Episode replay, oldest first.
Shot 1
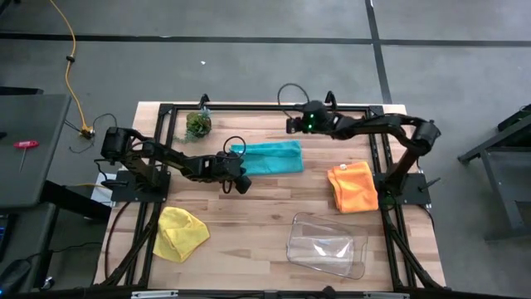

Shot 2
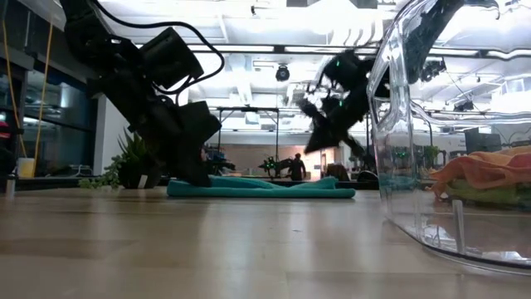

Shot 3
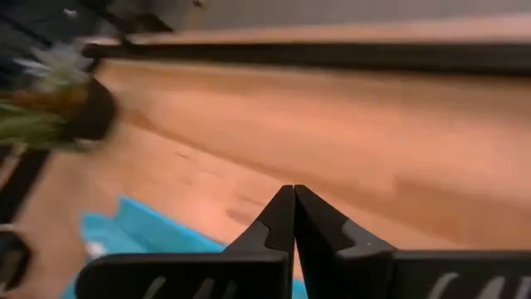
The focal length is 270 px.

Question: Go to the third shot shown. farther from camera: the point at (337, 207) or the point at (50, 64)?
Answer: The point at (50, 64)

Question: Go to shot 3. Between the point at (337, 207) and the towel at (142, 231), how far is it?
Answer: 7.6 inches

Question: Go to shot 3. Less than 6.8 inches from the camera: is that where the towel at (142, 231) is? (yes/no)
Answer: No

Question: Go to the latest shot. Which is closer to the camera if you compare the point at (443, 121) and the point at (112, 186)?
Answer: The point at (443, 121)

